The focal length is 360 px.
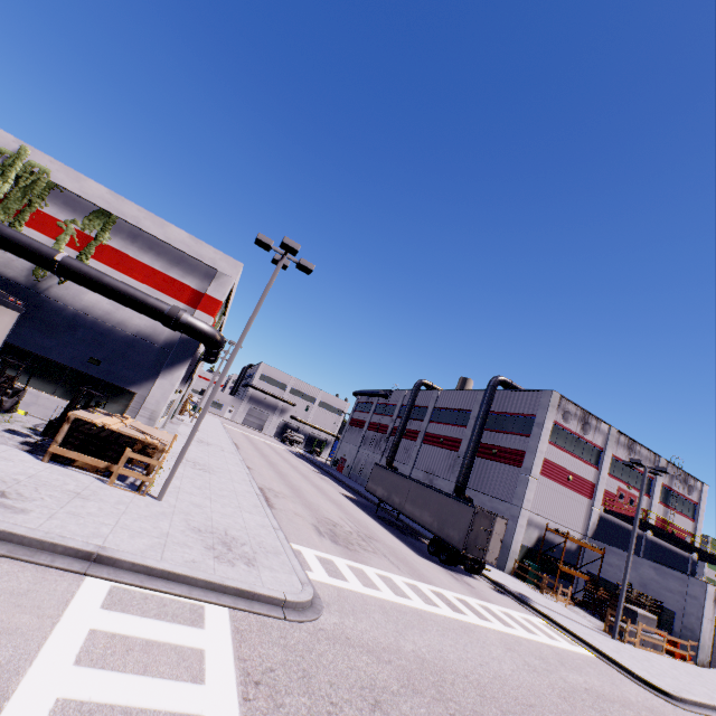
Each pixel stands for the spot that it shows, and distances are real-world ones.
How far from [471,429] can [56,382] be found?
33161mm

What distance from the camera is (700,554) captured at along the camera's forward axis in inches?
1353

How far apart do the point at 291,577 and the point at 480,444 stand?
28558 mm

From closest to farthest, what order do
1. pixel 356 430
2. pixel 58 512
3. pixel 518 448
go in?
1. pixel 58 512
2. pixel 518 448
3. pixel 356 430

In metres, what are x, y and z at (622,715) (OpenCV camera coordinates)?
(8.07, 10.90, 10.92)

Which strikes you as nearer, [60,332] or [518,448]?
[60,332]

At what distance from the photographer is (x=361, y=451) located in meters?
56.2

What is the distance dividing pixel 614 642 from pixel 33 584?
84.4ft

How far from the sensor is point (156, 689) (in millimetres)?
5109

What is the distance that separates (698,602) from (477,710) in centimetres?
2583

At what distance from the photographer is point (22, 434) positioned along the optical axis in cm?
1309

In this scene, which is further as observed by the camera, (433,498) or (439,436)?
(439,436)

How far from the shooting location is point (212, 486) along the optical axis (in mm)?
16391

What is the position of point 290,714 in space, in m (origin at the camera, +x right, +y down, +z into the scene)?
(-1.07, 5.65, 5.68)

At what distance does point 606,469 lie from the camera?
106 feet

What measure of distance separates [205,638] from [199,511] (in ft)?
20.7

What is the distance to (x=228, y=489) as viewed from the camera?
1708cm

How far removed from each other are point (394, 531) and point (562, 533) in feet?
43.2

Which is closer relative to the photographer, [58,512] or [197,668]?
[197,668]

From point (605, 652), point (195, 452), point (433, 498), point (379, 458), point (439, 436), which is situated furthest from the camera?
point (379, 458)

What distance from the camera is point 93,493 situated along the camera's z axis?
33.2 ft

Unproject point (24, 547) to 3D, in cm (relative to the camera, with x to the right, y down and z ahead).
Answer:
(-642, 364, 688)

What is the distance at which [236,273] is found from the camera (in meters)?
19.8
